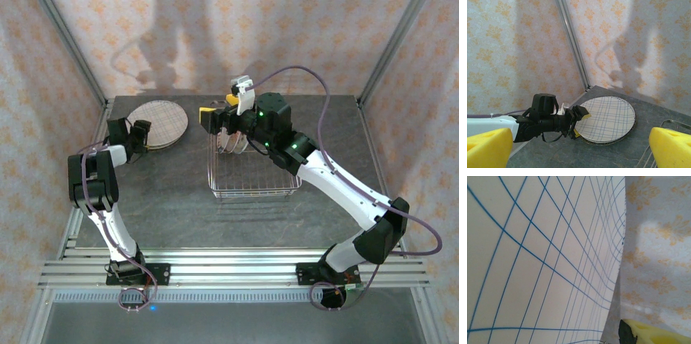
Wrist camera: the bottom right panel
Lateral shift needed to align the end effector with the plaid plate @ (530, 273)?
To be in line with the plaid plate @ (530, 273), the fingertips should slide 0.9 inches to the left.

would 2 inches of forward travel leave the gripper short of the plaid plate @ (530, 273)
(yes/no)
No

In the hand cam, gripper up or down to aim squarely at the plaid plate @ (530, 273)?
In the gripper's camera frame, the direction toward the plaid plate @ (530, 273) is up.

